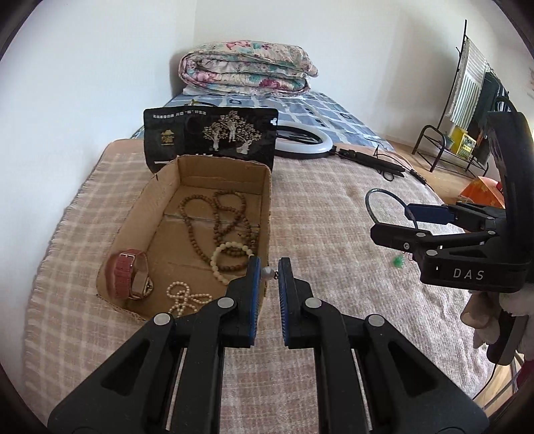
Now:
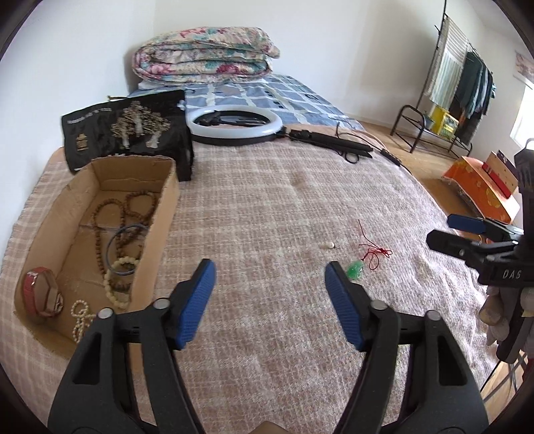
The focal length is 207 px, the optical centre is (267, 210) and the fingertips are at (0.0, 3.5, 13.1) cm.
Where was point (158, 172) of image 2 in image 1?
[250, 175]
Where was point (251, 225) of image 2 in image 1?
[326, 224]
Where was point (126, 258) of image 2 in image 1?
[234, 244]
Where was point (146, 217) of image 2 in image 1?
[241, 212]
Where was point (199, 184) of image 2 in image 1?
[277, 189]
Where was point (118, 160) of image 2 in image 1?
[210, 159]
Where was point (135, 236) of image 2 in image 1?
[232, 227]
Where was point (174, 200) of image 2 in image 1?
[269, 199]
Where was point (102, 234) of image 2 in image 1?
[193, 224]
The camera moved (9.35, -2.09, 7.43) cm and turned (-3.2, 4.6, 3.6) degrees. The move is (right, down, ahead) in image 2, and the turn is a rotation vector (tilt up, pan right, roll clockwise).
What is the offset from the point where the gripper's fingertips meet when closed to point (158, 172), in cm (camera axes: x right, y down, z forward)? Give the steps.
Same point in image 1: (250, 175)
Lens distortion: too large to triangulate
Depth ≈ 25.9 cm
Right of the camera ≈ -15.5 cm
Down from the camera ≈ -5.5 cm
Offset = (right, down, depth) - fingertips = (-15.5, -5.5, 25.9) - (0.0, 3.5, 13.1) = (-15.5, -9.0, 12.8) cm
Between the fingers? no
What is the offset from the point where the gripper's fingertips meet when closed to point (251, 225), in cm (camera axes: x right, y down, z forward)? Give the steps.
Same point in image 1: (326, 224)
Lens distortion: small
Corrected for the turn = (326, 224) rotated by (3.2, -4.6, -3.6) degrees = (309, 209)
Shift in x = 309 - 251 = 58 px
Pixels from centre = 309 - 267 = 42 px
Depth = (focal length · move right - pixels from centre · move ahead) / shift = (207 · 9.35 - 42 · 7.43) / 58 = (1935.45 - 312.06) / 58 = 1623.39 / 58 = 28.0 cm
Right of the camera = (x - centre x) · depth / focal length = (251 - 267) · 28.0 / 207 = -2.2 cm
Down from the camera = (y - centre y) · depth / focal length = (225 - 210) · 28.0 / 207 = 2.0 cm
Offset = (right, down, depth) - fingertips = (-2.2, 2.0, 28.0) - (0.0, 3.5, 13.1) = (-2.2, -1.5, 14.9) cm
Between the fingers? no
